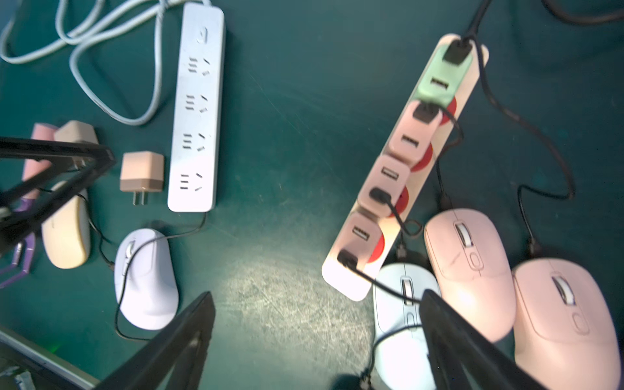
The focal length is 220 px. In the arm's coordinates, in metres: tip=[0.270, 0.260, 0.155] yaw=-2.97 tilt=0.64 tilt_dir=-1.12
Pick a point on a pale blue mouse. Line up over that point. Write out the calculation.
Pale blue mouse: at (394, 355)
Going straight down, the gripper lands at: (342, 262)
Offset right in the picture ≈ 0.044 m
Offset up in the picture ≈ -0.072 m
Picture right, in the arm's axes = (cos(yaw), sin(yaw)) = (cos(-2.97), sin(-2.97)) = (-0.985, -0.171)
Picture up, in the arm's axes = (-sin(yaw), cos(yaw)) = (0.171, -0.985)
Move = offset right × picture right + offset up × picture up = 0.044 × (-0.985, -0.171) + (-0.072) × (0.171, -0.985) = (-0.056, 0.063) m
New position = tip + move = (0.270, 0.260) + (-0.056, 0.063) = (0.214, 0.323) m
Length of the move = √((-0.056)² + 0.063²) = 0.084 m
Lined up already (within 0.02 m)? 0.084 ≥ 0.02, so no
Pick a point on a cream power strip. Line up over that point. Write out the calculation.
Cream power strip: at (345, 287)
Going straight down, the gripper lands at: (342, 262)
Offset right in the picture ≈ 0.002 m
Offset up in the picture ≈ -0.022 m
Picture right, in the arm's axes = (cos(yaw), sin(yaw)) = (cos(-2.97), sin(-2.97)) = (-0.985, -0.171)
Picture up, in the arm's axes = (-sin(yaw), cos(yaw)) = (0.171, -0.985)
Move = offset right × picture right + offset up × picture up = 0.002 × (-0.985, -0.171) + (-0.022) × (0.171, -0.985) = (-0.006, 0.021) m
New position = tip + move = (0.270, 0.260) + (-0.006, 0.021) = (0.264, 0.281) m
Length of the move = √((-0.006)² + 0.021²) = 0.022 m
Lined up already (within 0.02 m)? 0.022 ≥ 0.02, so no
